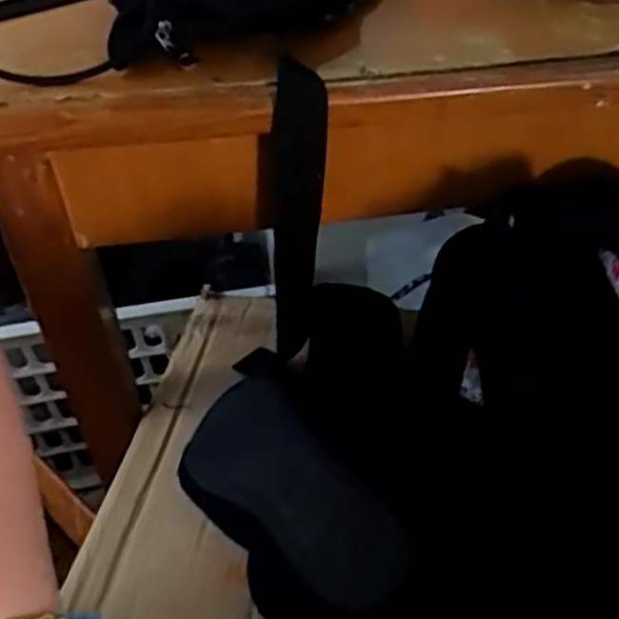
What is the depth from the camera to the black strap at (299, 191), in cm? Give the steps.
Edge pixels: (303, 65), (286, 362)
Real size parallel to the image plane ~ 21.0 cm
Size in the image = sqrt((303 - 286)**2 + (362 - 65)**2) = 297 px
Focal length ~ 760 px
Depth = focal length * real size / size in the image = 760 * 21.0 / 297 = 53.7 cm
